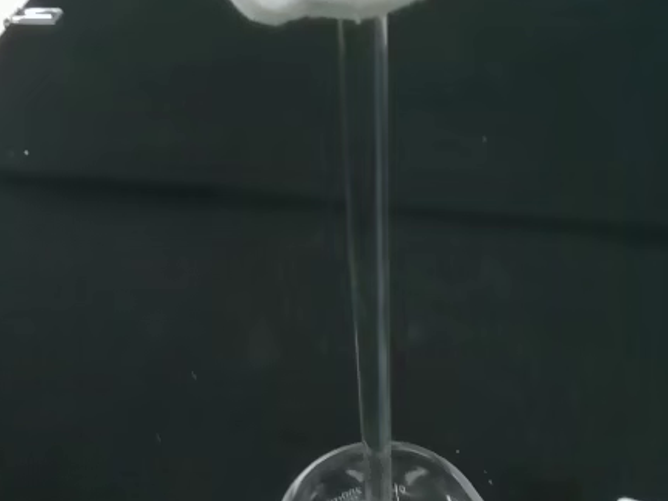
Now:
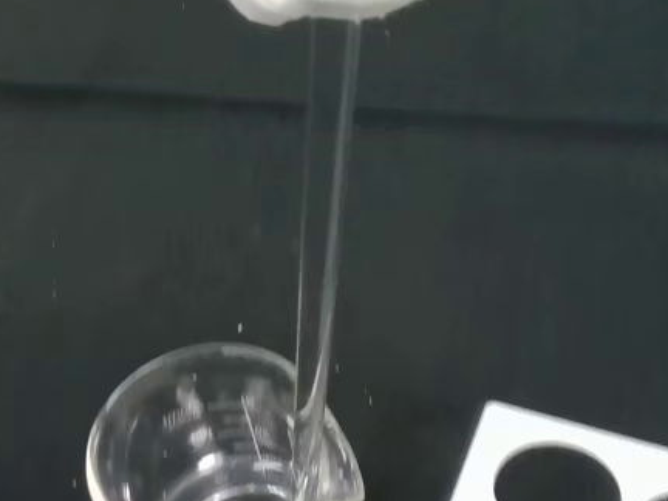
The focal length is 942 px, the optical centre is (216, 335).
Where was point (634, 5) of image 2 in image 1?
out of view
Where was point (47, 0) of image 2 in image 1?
[169, 104]
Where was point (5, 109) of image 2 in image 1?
[138, 205]
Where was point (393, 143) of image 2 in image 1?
[498, 241]
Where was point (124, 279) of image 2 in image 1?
[258, 364]
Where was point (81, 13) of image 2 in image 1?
[201, 116]
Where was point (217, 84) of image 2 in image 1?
[331, 184]
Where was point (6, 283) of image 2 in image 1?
[152, 367]
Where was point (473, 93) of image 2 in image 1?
[571, 195]
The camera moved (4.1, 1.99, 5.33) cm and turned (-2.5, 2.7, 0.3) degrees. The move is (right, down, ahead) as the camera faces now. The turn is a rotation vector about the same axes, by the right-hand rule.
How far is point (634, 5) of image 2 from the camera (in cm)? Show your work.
Match in image 1: out of view, so can't triangulate
Depth: about 48.4 cm
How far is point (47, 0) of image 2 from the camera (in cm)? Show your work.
Match in image 1: (169, 104)
Lens distortion: small
With the camera's turn undone = (169, 104) rotated by (2.5, -2.7, -0.3) degrees = (122, 59)
Disparity in x = 122 - 47 = 75 px
Pixels from centre = 122 - 216 = -94 px
Depth = (focal length * move right - pixels from centre * move ahead) / disparity = (942 * 4.1 - (-94) * 5.33) / 75 = (3862.2 - (-501.02)) / 75 = 4363.22 / 75 = 58.2 cm
